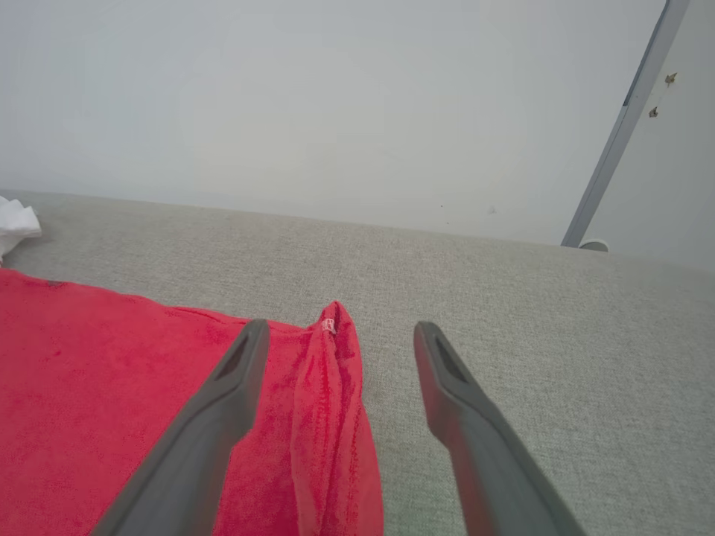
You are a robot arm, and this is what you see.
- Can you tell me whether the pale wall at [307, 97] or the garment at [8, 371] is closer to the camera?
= garment
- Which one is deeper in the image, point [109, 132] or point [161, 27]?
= point [109, 132]
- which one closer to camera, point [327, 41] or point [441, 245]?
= point [441, 245]
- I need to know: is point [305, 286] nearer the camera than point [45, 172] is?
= Yes
